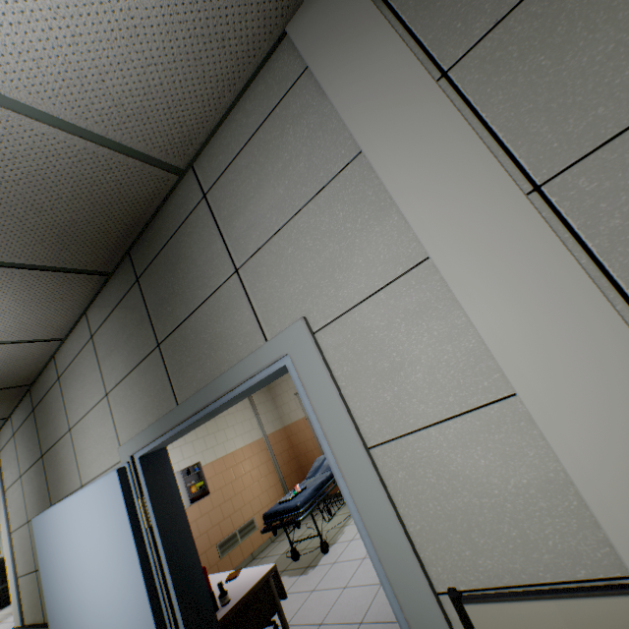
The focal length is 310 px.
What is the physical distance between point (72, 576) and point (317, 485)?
3.38 meters

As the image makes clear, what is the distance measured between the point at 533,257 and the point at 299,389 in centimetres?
95

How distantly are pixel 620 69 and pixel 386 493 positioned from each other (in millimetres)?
1387

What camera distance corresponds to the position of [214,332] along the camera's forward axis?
1.66m

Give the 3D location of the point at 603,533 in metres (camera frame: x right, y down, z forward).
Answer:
(0.75, 0.56, 0.81)

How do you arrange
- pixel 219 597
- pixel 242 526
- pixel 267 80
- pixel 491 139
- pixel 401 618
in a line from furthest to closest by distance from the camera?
1. pixel 242 526
2. pixel 219 597
3. pixel 267 80
4. pixel 401 618
5. pixel 491 139

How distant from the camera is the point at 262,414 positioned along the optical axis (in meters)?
7.59

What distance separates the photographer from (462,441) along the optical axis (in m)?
1.00

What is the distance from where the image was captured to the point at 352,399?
1.21 meters

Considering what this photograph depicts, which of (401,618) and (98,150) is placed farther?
(98,150)

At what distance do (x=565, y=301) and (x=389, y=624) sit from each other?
325cm

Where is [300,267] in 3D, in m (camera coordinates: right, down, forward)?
(-0.06, -0.20, 1.35)

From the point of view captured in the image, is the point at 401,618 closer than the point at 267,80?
Yes

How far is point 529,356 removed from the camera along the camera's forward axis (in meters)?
0.87

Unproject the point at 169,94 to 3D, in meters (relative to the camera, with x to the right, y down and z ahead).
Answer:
(-0.63, -0.96, 1.37)

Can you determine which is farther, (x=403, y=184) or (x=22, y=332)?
(x=22, y=332)

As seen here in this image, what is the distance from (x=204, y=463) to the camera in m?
5.95

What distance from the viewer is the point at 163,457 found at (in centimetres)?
221

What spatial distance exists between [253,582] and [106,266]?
2.67m

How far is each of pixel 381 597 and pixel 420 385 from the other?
10.6 feet

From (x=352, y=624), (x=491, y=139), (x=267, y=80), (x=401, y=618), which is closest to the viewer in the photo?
(x=491, y=139)

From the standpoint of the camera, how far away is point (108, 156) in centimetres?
150

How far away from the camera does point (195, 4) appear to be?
3.75 ft
